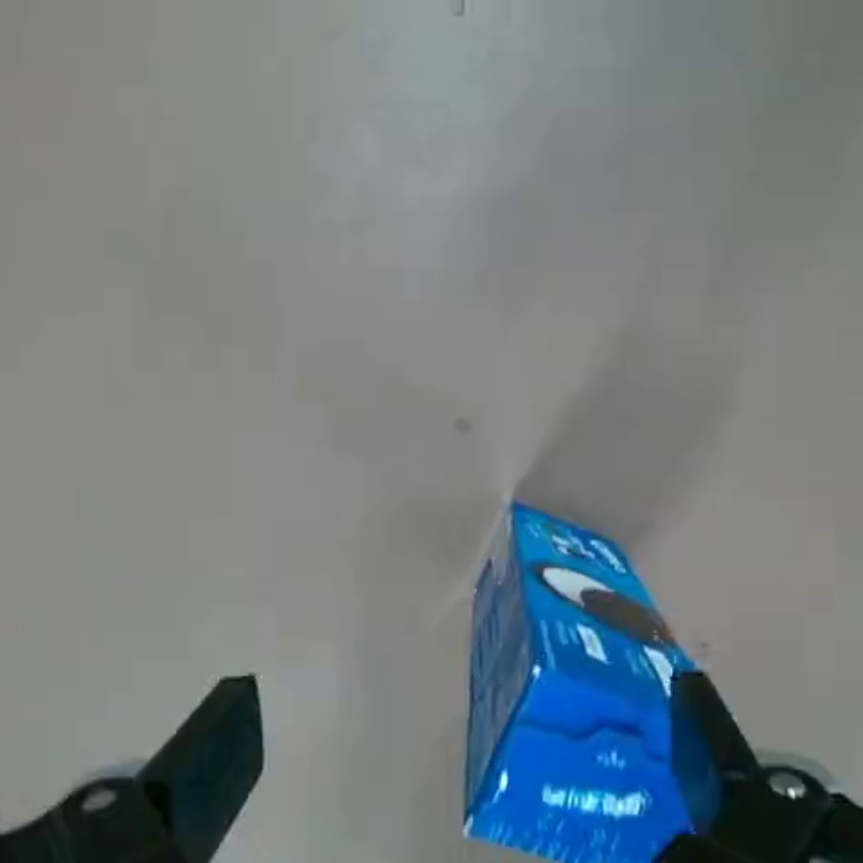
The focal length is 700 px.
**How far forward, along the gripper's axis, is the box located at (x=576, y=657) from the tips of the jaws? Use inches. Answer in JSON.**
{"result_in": 1.7}

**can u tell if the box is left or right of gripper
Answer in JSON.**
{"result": "right"}

